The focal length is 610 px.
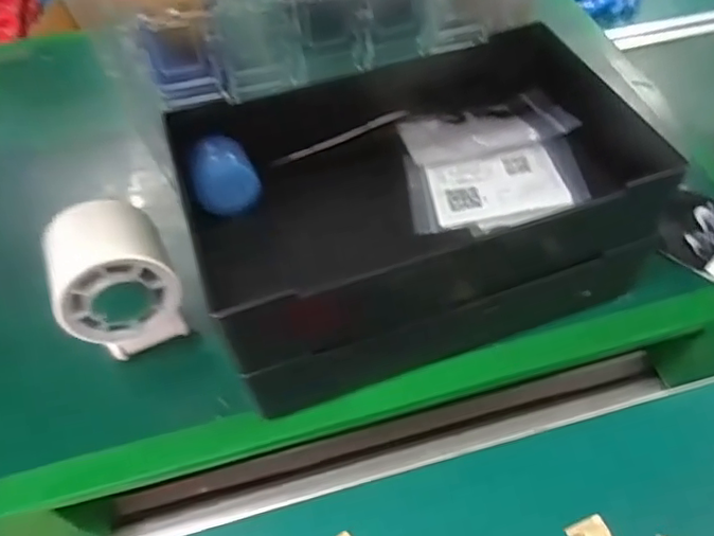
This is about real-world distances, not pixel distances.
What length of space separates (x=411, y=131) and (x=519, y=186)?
87 millimetres

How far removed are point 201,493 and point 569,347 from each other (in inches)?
11.24

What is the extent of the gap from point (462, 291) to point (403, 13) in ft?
0.57

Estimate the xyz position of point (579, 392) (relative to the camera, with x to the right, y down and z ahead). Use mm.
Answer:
(186, 103, 488)

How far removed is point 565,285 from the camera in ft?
1.22

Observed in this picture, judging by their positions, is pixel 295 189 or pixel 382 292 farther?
pixel 295 189

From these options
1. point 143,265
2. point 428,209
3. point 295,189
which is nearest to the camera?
point 143,265

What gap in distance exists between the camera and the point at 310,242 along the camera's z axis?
0.38 metres

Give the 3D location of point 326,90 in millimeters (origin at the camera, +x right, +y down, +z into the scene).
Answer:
(-20, -124, 436)

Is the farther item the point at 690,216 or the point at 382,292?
the point at 690,216

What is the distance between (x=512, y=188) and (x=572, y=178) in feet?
0.12

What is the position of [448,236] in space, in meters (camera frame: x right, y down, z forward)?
(0.055, -0.018, 0.357)

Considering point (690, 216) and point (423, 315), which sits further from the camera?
point (690, 216)

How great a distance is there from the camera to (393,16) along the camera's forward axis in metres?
0.38

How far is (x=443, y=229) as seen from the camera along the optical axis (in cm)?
35.9

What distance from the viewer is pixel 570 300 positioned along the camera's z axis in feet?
1.24

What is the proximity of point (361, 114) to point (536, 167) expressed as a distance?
13.8 cm

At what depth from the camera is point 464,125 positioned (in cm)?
41.3

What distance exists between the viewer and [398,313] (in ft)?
1.24

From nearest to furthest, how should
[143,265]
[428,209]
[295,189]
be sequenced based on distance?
[143,265] < [428,209] < [295,189]

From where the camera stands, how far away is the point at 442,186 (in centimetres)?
38.0

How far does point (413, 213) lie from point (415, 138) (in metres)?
0.07

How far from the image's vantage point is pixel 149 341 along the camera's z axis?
388mm
